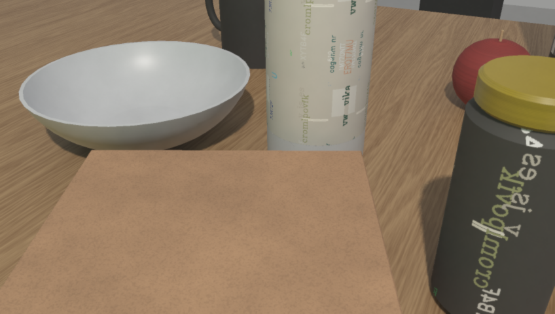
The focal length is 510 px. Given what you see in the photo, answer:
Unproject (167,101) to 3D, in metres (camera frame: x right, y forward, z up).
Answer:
(-0.110, 0.511, 0.055)

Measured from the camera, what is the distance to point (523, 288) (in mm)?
245

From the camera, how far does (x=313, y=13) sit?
314 millimetres

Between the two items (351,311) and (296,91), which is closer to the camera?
(351,311)

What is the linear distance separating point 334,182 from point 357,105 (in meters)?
0.071

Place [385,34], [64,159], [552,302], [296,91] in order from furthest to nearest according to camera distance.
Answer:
[385,34]
[64,159]
[296,91]
[552,302]

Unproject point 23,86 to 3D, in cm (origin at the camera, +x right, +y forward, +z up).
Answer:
(-21.2, 42.6, 5.9)

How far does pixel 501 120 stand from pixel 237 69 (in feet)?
0.989

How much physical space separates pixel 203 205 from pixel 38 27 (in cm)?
59.6

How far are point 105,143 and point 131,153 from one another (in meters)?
0.048

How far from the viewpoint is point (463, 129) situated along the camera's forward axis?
239mm

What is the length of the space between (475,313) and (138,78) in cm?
39.2

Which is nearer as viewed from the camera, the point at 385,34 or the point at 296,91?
the point at 296,91

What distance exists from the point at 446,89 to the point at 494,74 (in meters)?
0.335

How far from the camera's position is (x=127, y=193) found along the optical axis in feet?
0.998

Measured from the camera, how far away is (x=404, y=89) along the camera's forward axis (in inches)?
21.51

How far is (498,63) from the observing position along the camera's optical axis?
23.4cm

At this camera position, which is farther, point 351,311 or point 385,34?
point 385,34

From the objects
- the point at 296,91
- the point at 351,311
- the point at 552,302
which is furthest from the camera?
the point at 296,91

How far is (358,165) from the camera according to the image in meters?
0.330

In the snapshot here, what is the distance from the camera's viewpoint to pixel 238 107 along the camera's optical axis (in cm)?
51.0

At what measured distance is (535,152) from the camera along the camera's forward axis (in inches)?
8.24

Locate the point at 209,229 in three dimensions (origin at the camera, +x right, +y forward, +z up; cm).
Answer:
(-3.7, 27.5, -3.9)
